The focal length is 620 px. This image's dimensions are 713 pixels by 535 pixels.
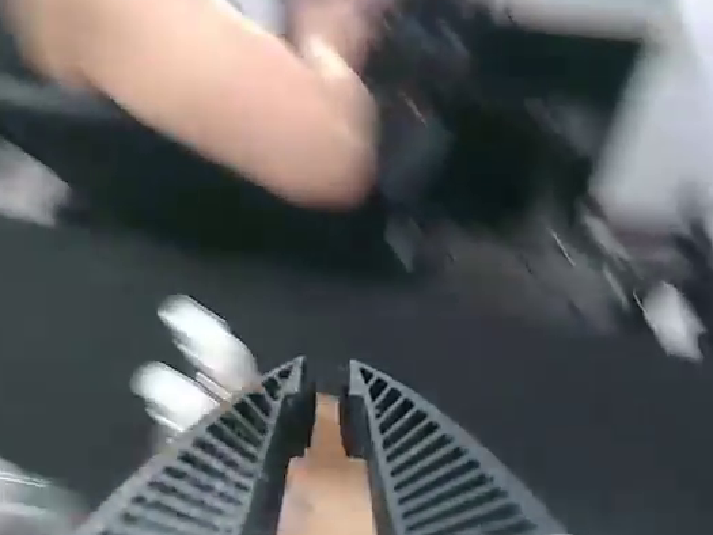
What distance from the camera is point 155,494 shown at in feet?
0.295

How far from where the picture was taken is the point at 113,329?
0.466 m

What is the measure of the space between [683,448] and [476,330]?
155 millimetres

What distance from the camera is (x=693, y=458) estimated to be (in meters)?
0.389

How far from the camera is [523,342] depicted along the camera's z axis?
0.457 metres

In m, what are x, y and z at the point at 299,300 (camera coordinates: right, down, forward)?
(-0.045, 0.026, 0.489)

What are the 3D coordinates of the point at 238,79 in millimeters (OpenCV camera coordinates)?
(-93, -148, 487)

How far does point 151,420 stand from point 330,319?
145 millimetres

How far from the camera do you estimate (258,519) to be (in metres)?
0.094

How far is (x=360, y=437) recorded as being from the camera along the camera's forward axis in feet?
0.376

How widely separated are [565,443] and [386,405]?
0.322m

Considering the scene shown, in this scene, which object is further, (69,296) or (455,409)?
(69,296)

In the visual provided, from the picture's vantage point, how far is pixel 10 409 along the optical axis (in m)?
0.415

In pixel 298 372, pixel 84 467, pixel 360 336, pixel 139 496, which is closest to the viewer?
pixel 139 496

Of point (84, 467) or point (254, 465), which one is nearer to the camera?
point (254, 465)

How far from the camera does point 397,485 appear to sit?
0.302 ft

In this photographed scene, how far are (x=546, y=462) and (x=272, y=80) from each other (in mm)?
347

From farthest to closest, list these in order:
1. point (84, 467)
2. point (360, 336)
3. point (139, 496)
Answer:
point (360, 336) > point (84, 467) > point (139, 496)

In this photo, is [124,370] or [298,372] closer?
[298,372]

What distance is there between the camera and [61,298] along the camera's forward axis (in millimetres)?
489

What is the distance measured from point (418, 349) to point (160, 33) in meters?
0.312

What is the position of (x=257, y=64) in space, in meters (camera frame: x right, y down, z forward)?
(-0.078, -0.161, 0.488)

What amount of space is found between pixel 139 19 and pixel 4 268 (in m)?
0.230
